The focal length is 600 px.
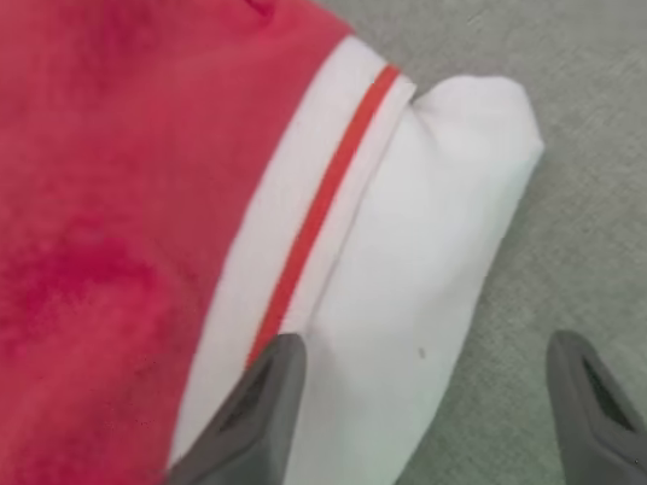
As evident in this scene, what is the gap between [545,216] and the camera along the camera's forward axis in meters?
0.170

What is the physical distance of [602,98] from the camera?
0.626ft

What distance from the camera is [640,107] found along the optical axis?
19.0cm

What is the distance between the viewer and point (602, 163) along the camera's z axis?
0.588 ft

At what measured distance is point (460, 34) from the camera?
0.667 ft

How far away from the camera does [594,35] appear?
0.204 m

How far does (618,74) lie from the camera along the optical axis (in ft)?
0.644

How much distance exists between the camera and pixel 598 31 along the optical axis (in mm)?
205

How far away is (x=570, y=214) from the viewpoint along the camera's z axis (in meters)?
0.171
